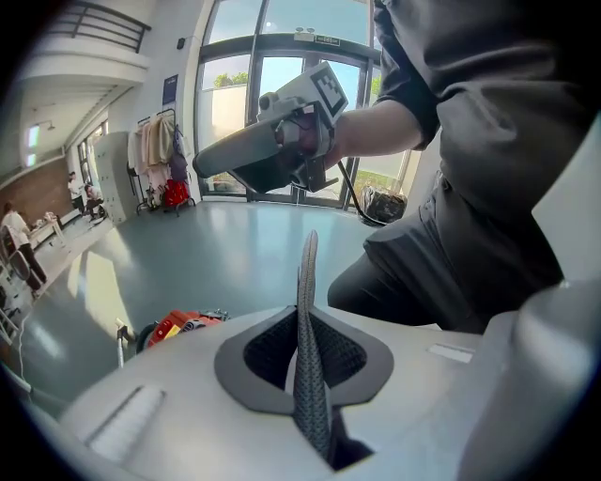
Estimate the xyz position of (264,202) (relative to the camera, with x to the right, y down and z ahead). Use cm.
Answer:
(-57.4, -57.0, 223.6)

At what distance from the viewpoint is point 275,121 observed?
0.373ft

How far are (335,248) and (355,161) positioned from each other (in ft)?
4.730

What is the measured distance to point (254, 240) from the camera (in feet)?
4.617

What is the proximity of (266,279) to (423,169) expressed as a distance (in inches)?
100.48

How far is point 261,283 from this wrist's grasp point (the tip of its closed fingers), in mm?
974

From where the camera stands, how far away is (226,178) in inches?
81.80

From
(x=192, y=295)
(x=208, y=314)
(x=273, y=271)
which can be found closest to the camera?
(x=208, y=314)

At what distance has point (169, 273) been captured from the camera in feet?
2.829

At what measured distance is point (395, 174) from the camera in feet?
6.569

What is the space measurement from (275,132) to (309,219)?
5.962 feet

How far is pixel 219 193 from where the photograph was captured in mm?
2182

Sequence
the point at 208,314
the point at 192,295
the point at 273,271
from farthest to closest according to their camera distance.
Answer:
the point at 273,271
the point at 192,295
the point at 208,314

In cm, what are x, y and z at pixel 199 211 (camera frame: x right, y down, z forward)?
(-144.4, -36.9, 178.6)

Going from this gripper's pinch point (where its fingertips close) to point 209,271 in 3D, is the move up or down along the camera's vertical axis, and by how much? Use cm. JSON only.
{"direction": "down", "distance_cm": 21.2}

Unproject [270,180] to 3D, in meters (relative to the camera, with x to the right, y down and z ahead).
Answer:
(-0.041, -0.081, 0.192)

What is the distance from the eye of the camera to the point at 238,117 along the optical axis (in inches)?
62.01

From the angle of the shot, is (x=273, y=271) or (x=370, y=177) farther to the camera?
(x=370, y=177)

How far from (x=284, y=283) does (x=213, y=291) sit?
1.656 feet

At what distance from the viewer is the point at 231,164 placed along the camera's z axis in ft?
0.368

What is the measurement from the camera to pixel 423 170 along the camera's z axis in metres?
1.613

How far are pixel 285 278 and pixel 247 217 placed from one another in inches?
42.75

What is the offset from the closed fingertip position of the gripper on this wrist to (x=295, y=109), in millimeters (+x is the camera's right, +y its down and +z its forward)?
(-12, -182, 4)

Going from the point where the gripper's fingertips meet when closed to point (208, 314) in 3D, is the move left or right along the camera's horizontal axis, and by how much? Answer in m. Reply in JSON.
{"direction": "left", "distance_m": 0.265}

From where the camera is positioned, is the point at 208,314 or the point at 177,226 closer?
the point at 208,314

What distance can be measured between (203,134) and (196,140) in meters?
0.135
